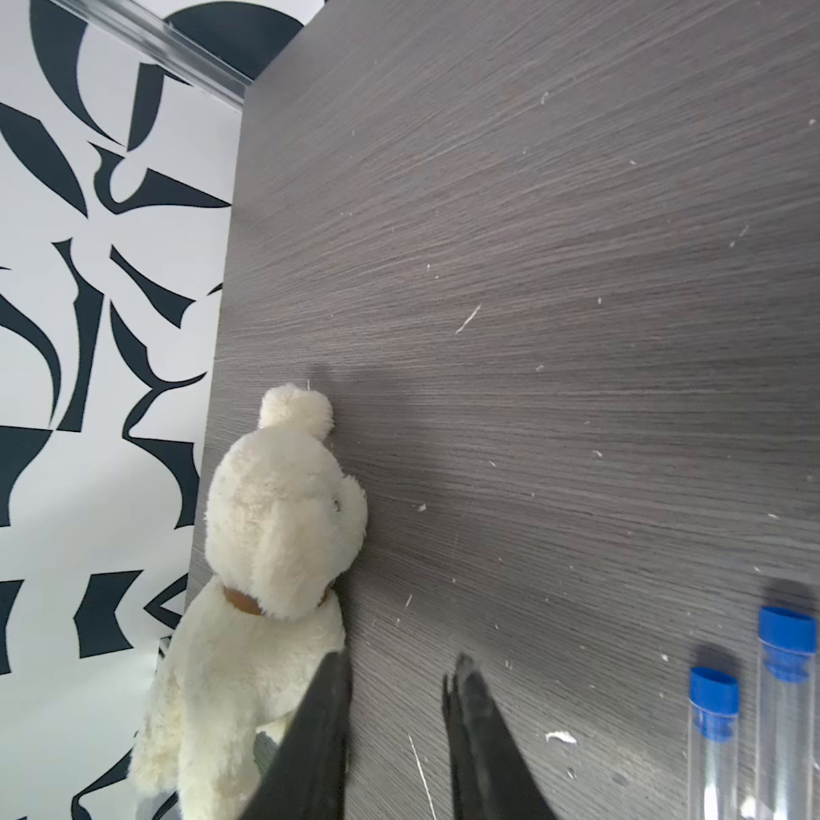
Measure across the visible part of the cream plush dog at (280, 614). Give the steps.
Actual size ≈ 10.3 cm
Edges: (201, 591), (344, 633)
Apparent size = √((344 - 201)² + (633 - 591)²) = 149 px
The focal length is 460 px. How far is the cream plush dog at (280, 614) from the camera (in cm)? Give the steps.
Distance from the camera = focal length · actual size / apparent size = 460 · 10.3 / 149 = 31.8 cm
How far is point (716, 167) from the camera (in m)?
0.20
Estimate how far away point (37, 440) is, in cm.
52.6
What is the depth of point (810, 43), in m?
0.18
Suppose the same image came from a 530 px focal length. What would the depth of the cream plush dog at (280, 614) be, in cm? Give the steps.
Distance from the camera = focal length · actual size / apparent size = 530 · 10.3 / 149 = 36.6 cm
